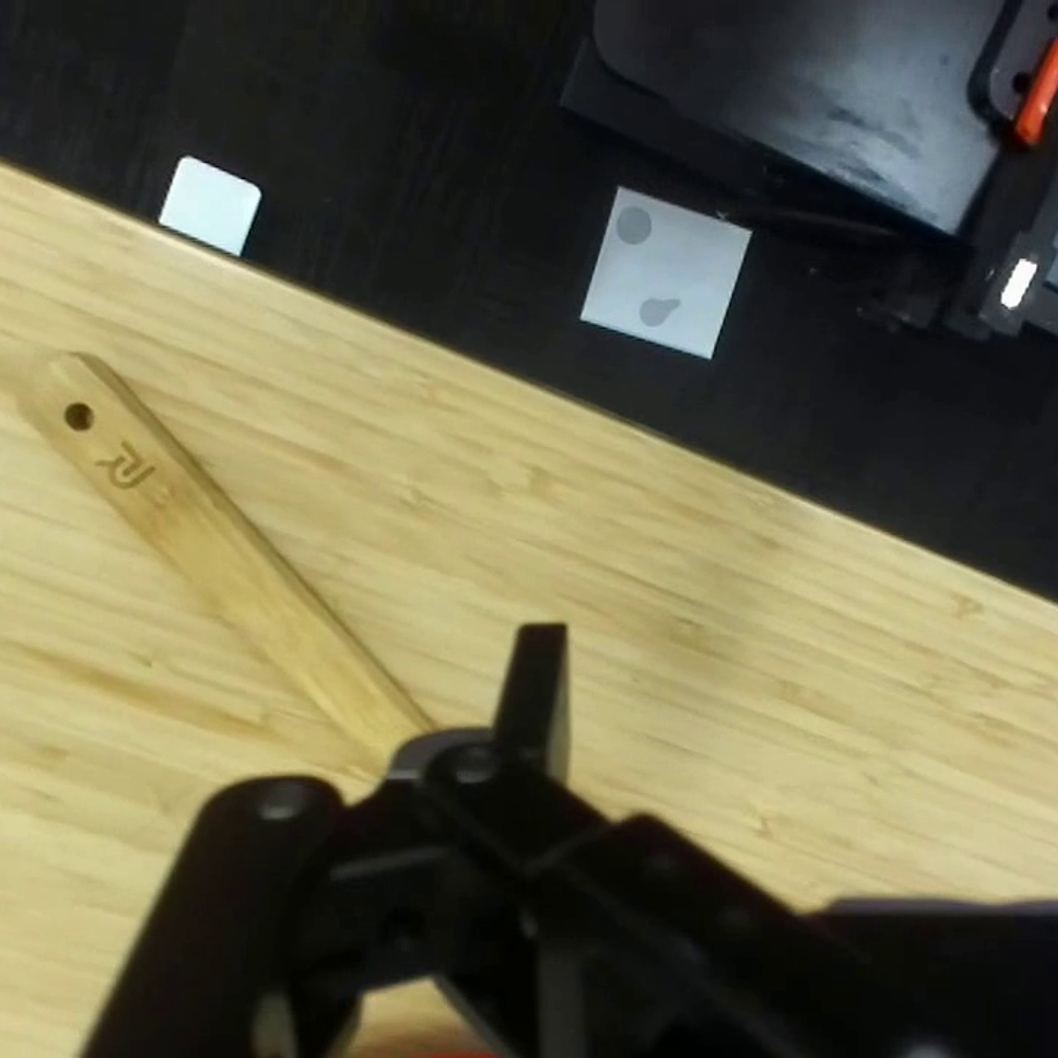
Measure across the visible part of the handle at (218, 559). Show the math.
Physical size ≈ 2.6 cm
Edges: (188, 587), (255, 526)
Apparent size = √((255 − 188)² + (587 − 526)²) = 91 px
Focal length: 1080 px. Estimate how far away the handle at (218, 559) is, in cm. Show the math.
Depth = focal length × physical size / apparent size = 1080 × 2.6 / 91 = 30.9 cm
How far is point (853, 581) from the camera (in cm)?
34.0
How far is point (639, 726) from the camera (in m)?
0.347
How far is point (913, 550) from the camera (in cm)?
33.9
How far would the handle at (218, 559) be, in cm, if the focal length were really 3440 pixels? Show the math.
Depth = focal length × physical size / apparent size = 3440 × 2.6 / 91 = 98.3 cm
